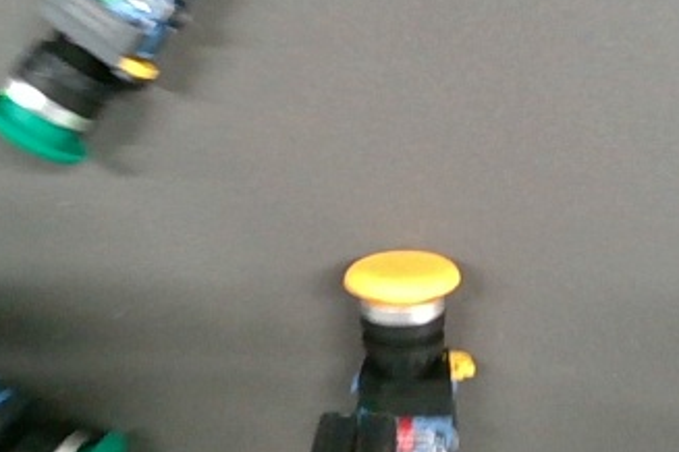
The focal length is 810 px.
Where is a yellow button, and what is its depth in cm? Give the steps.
Location: (401, 278)
Edges: (343, 278), (459, 278)
Apparent size = 459 − 343 = 116 px
True size ≈ 4.0 cm
Depth = focal length × true size / apparent size = 810 × 4.0 / 116 = 27.9 cm
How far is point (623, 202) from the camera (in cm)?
29.0
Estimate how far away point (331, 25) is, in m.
0.280
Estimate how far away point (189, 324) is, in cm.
29.9
